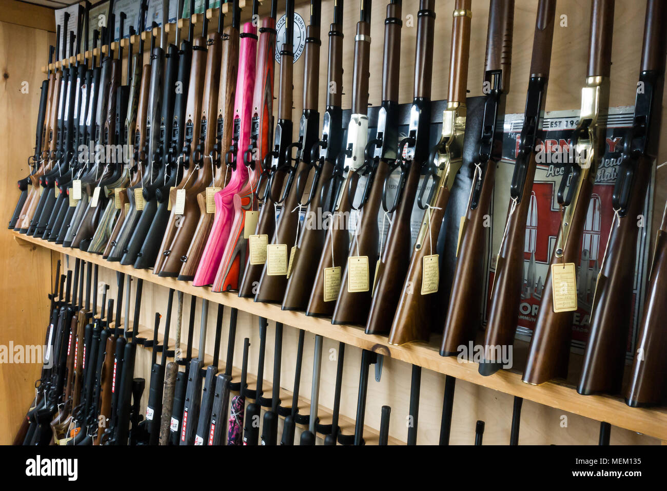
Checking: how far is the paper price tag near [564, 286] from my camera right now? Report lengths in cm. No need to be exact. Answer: 119 centimeters.
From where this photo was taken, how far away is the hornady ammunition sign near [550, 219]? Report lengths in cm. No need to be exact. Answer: 140 centimeters.
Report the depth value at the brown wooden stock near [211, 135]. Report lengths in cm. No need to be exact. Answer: 199 centimeters.
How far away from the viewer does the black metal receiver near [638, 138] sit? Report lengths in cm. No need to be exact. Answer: 119 centimeters.
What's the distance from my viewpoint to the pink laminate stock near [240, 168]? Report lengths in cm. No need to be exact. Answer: 185 centimeters.
